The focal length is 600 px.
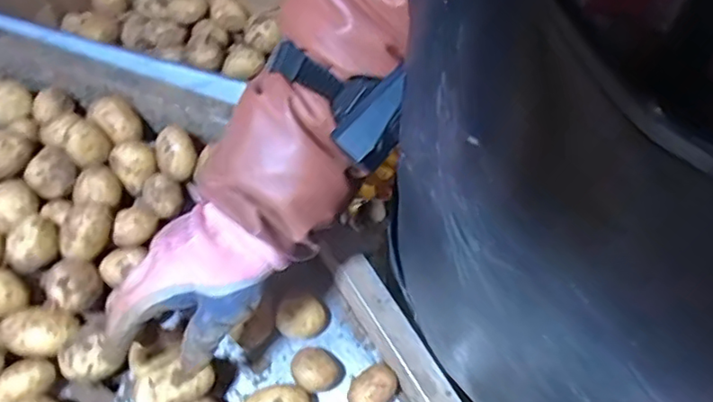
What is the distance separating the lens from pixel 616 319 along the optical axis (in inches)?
7.80

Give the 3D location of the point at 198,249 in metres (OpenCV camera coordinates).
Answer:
(-0.108, 0.034, 0.418)

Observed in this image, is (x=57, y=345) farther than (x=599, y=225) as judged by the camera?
Yes

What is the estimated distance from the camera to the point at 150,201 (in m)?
0.593

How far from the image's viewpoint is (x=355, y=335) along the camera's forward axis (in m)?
0.550

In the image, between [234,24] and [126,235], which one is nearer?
[126,235]

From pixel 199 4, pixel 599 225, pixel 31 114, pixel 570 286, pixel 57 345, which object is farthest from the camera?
pixel 199 4

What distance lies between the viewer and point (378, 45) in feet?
1.294

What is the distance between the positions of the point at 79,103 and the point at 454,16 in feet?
1.833

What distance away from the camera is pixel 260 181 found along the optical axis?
1.331 ft

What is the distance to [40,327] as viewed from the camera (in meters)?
0.513

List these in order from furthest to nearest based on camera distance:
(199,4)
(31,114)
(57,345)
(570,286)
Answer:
(199,4) → (31,114) → (57,345) → (570,286)

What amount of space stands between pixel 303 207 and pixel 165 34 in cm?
58.3

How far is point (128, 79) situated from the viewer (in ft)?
2.119

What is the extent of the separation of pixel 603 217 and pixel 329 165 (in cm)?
25.1

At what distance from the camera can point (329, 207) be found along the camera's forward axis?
416 mm

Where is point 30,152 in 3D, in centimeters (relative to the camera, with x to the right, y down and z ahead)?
(-31.3, -4.5, 60.2)

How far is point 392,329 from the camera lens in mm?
502

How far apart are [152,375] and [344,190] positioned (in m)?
0.216

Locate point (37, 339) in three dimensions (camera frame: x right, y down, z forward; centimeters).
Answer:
(-26.6, 11.7, 51.1)

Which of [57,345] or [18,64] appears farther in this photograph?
[18,64]

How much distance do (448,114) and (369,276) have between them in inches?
11.94

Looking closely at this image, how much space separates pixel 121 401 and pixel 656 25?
1.670 feet
